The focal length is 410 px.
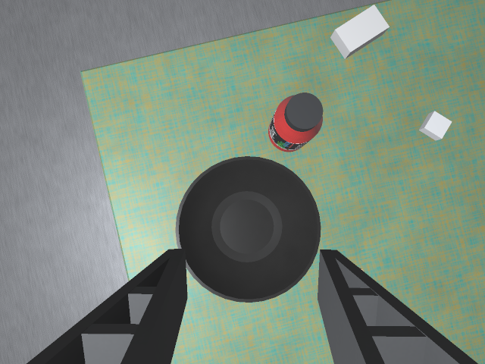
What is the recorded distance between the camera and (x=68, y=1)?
119.4cm

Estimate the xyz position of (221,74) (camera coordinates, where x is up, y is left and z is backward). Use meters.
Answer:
(0.113, 0.022, -0.429)

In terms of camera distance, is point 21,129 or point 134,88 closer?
point 134,88

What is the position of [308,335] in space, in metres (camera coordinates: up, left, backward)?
(-0.156, -0.067, -0.416)

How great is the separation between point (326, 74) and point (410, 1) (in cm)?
12.2

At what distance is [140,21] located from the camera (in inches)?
47.10

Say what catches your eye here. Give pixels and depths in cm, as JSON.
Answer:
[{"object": "block", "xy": [435, 126], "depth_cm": 41.9}, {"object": "bowl", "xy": [247, 229], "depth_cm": 41.6}, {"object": "bottle", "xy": [295, 121], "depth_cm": 33.1}]

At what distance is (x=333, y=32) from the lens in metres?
0.434

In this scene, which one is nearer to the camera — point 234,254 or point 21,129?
point 234,254

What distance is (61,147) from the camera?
3.837ft

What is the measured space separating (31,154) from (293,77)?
3.234ft

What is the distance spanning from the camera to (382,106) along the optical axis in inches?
16.98

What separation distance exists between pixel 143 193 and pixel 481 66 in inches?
15.06

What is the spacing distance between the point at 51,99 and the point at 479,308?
1.155 metres

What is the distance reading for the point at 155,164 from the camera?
0.422 metres

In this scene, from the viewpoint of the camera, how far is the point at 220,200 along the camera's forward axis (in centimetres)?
41.5

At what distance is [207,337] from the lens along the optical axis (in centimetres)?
41.3
